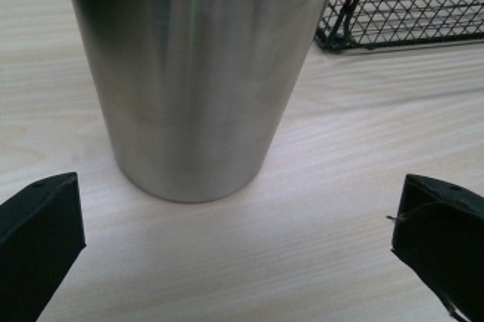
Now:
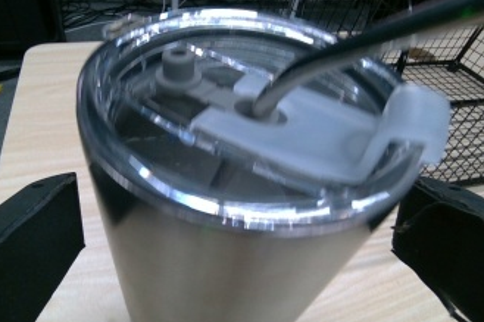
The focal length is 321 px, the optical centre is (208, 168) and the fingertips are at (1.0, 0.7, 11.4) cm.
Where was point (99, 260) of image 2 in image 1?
[77, 96]
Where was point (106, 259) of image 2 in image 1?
[87, 94]
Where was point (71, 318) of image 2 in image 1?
[45, 144]
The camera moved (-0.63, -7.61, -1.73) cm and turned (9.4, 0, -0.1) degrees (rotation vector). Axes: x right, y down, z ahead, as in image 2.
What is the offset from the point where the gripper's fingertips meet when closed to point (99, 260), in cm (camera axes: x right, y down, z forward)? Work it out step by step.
In image 1: (77, 96)
Lens distortion: small
Corrected for the turn = (77, 96) rotated by (-9.4, 0, 0.1) degrees = (80, 150)
Parallax in y = 150 − 260 = -110 px
Pixels from centre = 150 − 168 = -18 px
Depth = (focal length × move down − pixels from centre × move ahead) ÷ parallax = (321 × (-7.61) − (-18) × (-1.73)) ÷ (-110) = (-2442.81 − 31.14) ÷ (-110) = -2473.95 ÷ (-110) = 22.5 cm
Right of the camera ≈ -7.7 cm
Down from the camera ≈ 6.6 cm
Offset = (right, down, depth) − fingertips = (-7.7, 6.6, 22.5) − (1.0, 0.7, 11.4) = (-8.7, 5.9, 11.1) cm
Between the fingers? no
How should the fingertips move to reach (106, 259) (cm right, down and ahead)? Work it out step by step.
In image 1: (87, 94)
Lens distortion: small
Corrected for the turn = (87, 94) rotated by (-9.4, 0, 0.1) degrees = (90, 148)
Parallax in y = 148 − 259 = -111 px
Pixels from centre = 148 − 168 = -20 px
Depth = (focal length × move down − pixels from centre × move ahead) ÷ parallax = (321 × (-7.61) − (-20) × (-1.73)) ÷ (-111) = (-2442.81 − 34.6) ÷ (-111) = -2477.41 ÷ (-111) = 22.3 cm
Right of the camera = (x − centre x) × depth ÷ focal length = (106 − 208) × 22.3 ÷ 321 = -7.1 cm
Down from the camera = (y − centre y) × depth ÷ focal length = (259 − 168) × 22.3 ÷ 321 = 6.3 cm
Offset = (right, down, depth) − fingertips = (-7.1, 6.3, 22.3) − (1.0, 0.7, 11.4) = (-8.1, 5.6, 10.9) cm
Between the fingers? no
